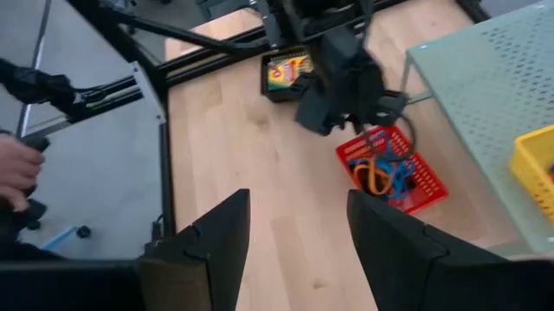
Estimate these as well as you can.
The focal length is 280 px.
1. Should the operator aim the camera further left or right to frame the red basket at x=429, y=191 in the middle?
right
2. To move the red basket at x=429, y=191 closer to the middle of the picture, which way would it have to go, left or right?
left
